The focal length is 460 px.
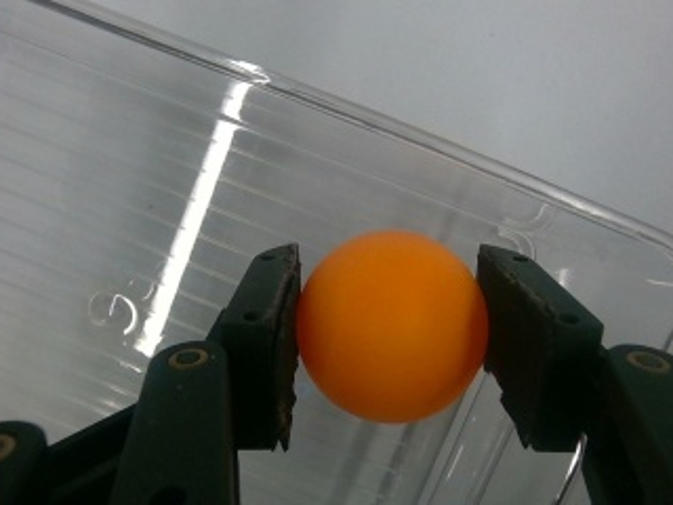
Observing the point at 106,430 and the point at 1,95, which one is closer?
the point at 106,430

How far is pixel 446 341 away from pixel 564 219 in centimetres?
10.0

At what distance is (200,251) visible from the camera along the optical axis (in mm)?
158

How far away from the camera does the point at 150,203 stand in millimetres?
158

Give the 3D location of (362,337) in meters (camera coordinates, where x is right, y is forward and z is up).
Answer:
(0.004, 0.069, -0.013)

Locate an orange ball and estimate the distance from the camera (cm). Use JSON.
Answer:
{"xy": [392, 337], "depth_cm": 6.8}

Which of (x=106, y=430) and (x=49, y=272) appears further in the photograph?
(x=49, y=272)

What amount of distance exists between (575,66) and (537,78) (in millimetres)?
12

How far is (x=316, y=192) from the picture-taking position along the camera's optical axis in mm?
152

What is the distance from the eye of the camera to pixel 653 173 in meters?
0.142

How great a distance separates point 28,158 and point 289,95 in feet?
0.311

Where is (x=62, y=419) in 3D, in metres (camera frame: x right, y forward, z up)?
(-0.101, 0.170, -0.062)

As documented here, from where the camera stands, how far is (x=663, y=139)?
0.141 m

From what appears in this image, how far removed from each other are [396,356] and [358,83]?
107mm

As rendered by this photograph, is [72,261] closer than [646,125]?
No

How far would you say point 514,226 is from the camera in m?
0.148

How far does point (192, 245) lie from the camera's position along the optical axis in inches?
6.23

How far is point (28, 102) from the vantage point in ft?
0.521

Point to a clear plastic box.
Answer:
(62, 211)
